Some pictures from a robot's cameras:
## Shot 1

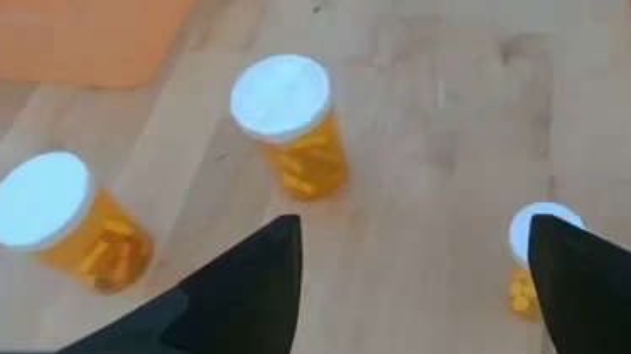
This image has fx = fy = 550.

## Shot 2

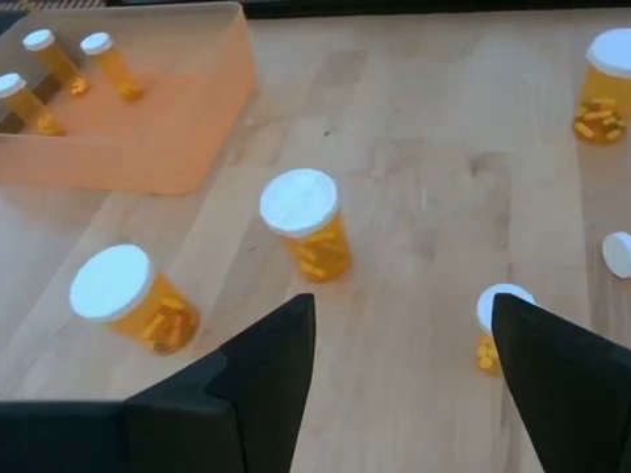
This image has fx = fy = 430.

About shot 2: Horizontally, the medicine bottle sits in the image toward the left.
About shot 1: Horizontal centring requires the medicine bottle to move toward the right.
